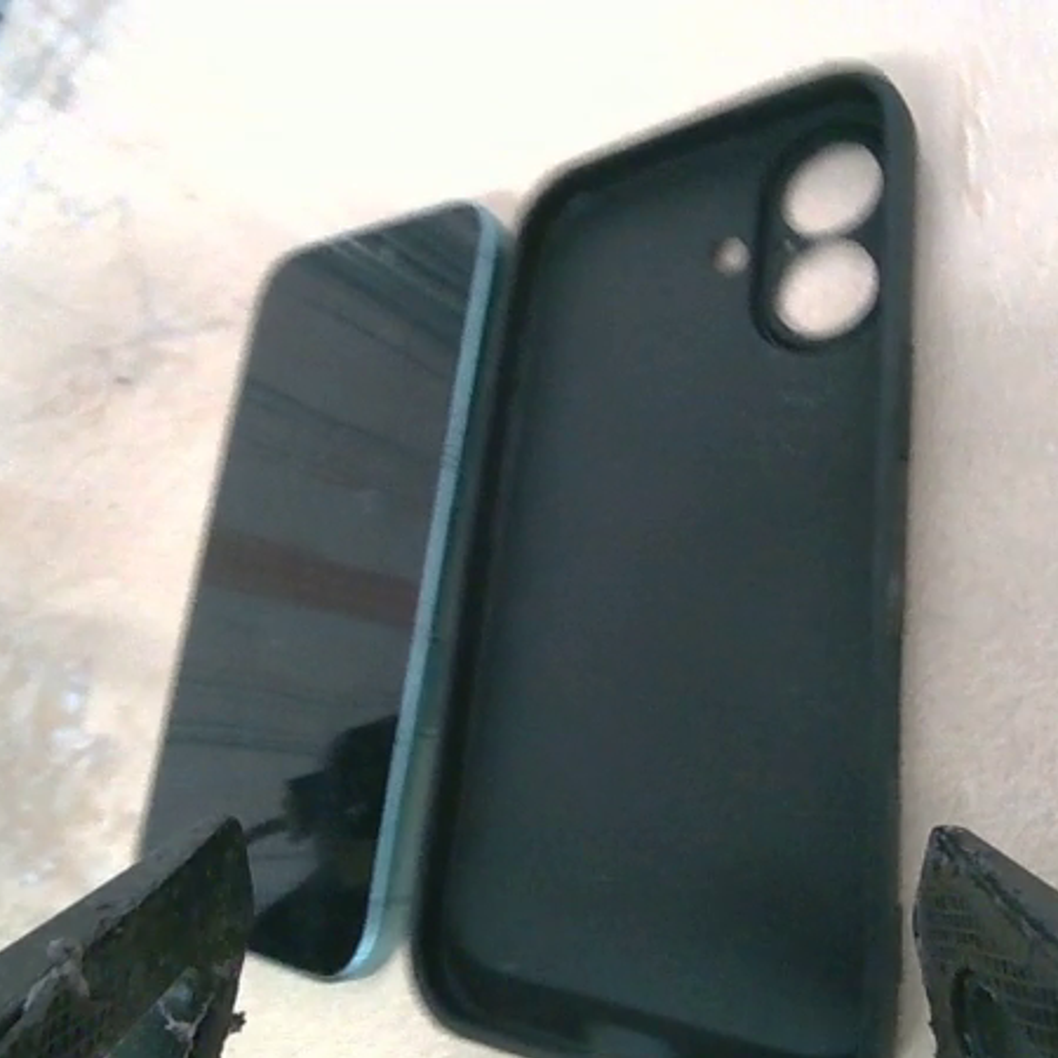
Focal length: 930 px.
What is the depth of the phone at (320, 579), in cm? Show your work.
True span: about 14.7 cm
Opposite edges: (263, 955), (375, 226)
Span in pixels = sqrt((375 - 263)^2 + (955 - 226)^2) = 738 px
Distance from the camera = focal length * true span / span in pixels = 930 * 14.7 / 738 = 18.5 cm
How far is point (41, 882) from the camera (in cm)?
21.8
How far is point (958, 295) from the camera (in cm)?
13.4
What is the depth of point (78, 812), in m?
0.22
